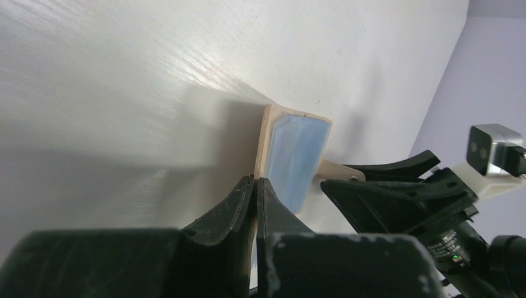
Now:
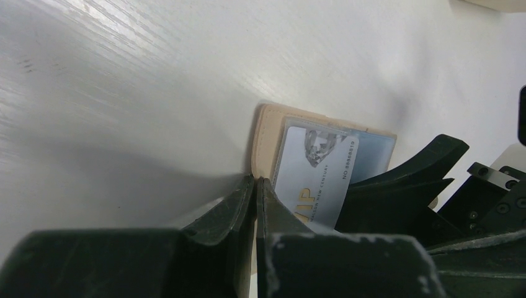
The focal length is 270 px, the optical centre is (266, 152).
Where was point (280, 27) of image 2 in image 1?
out of view
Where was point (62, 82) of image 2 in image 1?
out of view
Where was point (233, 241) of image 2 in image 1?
on the gripper
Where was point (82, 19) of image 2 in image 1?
out of view
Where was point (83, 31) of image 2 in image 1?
out of view
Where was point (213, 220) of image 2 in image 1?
on the gripper
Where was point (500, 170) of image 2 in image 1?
moved
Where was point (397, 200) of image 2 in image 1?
moved
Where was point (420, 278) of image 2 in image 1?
on the gripper
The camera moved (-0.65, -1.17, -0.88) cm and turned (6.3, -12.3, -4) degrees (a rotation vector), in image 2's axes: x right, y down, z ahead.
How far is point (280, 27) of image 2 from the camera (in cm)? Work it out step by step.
In image 1: out of view, so can't triangulate
Depth ≈ 13.5 cm
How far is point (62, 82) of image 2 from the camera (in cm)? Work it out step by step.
In image 1: out of view, so can't triangulate
Depth ≈ 9.1 cm
